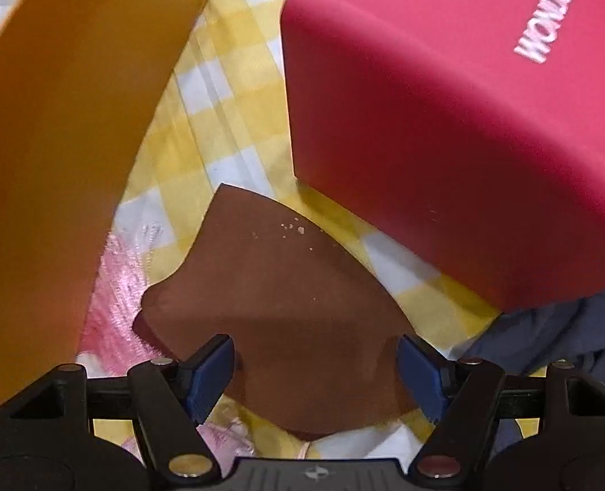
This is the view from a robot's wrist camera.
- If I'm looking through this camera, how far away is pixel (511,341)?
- 6.1 inches
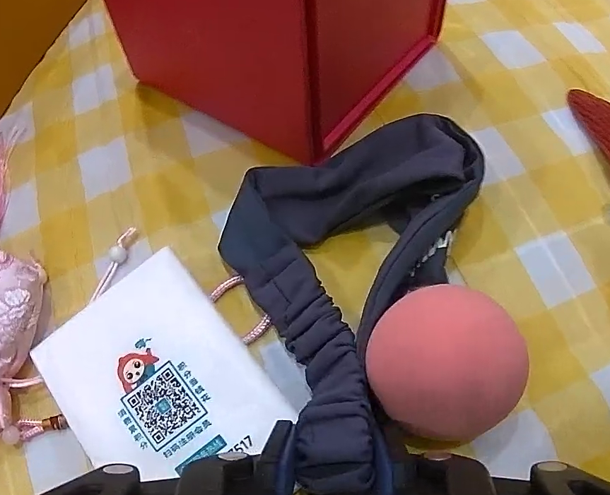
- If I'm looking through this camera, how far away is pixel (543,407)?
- 6.7 inches
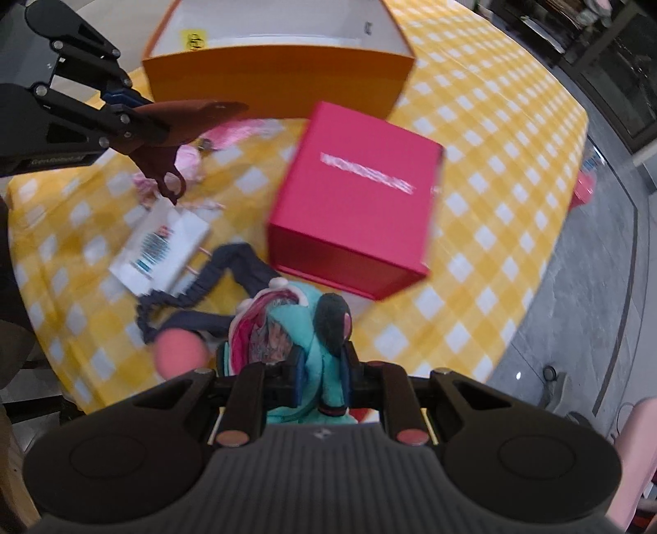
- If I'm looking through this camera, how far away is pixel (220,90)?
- 10.8 inches
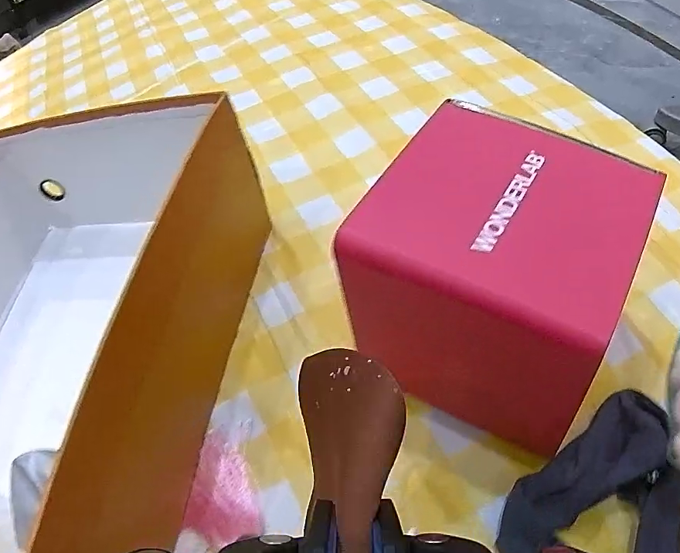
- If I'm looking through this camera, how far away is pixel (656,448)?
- 9.5 inches
